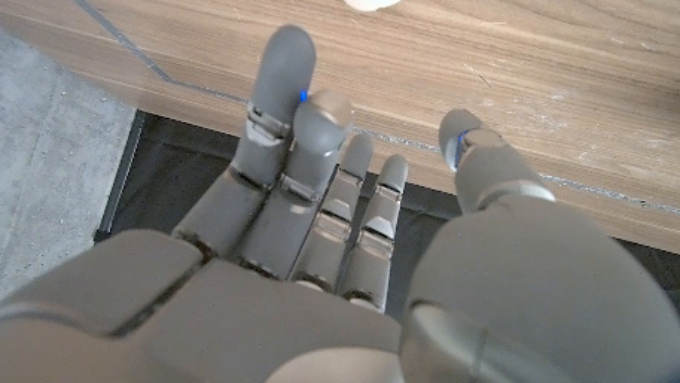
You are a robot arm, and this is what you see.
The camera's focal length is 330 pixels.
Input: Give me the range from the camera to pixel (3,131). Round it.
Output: around 49cm
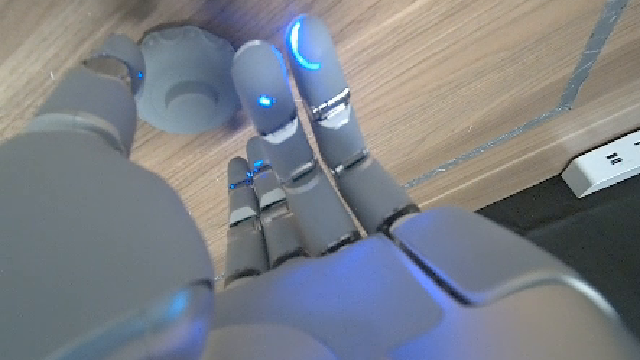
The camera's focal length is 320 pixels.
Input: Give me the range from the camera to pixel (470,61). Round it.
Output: around 25cm
